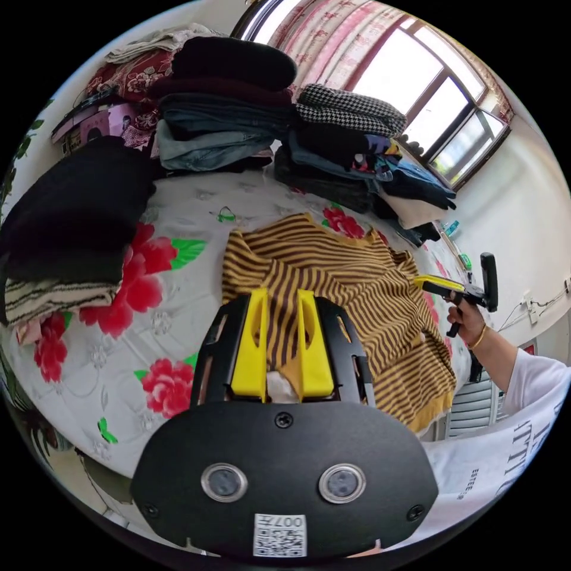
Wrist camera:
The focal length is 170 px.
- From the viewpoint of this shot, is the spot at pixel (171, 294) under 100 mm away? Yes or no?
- No.
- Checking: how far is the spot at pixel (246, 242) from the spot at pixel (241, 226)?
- 61 mm.
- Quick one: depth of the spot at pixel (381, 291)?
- 332 mm.
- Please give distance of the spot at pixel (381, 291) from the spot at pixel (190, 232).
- 394 mm.
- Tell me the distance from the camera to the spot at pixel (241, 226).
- 298 mm.
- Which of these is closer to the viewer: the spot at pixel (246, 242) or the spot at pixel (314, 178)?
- The spot at pixel (246, 242).
